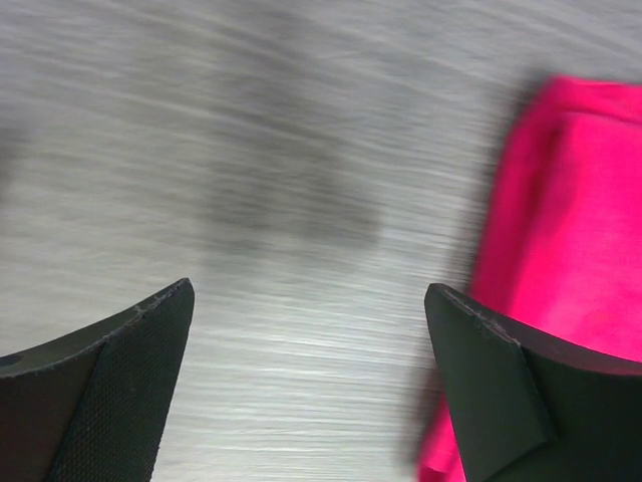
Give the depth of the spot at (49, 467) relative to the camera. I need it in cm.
7.1 cm from the camera.
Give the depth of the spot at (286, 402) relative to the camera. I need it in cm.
20.1 cm from the camera.
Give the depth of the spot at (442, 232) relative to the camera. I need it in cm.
18.3 cm from the camera.
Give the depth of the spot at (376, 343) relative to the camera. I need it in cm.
19.8 cm from the camera.
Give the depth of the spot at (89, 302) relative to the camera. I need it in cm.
16.7 cm from the camera.
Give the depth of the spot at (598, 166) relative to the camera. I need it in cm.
15.3 cm from the camera.
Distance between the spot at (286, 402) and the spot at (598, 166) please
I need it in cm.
My estimate is 17.6 cm.
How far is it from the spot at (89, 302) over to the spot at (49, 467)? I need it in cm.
~10.9 cm
